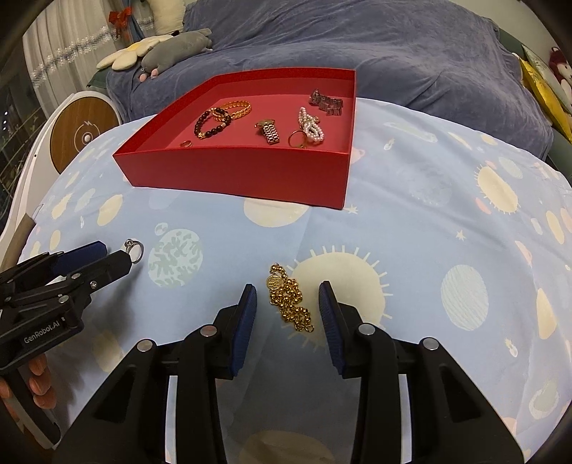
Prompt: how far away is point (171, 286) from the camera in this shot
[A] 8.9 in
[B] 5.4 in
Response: B

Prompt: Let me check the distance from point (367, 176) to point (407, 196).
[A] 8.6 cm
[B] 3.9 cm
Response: B

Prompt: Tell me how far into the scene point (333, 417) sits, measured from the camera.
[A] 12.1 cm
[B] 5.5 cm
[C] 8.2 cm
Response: C

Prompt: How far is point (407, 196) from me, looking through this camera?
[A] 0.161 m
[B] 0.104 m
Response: A

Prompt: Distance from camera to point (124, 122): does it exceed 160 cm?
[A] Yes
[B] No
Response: B

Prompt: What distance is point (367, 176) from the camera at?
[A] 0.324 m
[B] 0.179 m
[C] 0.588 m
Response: B

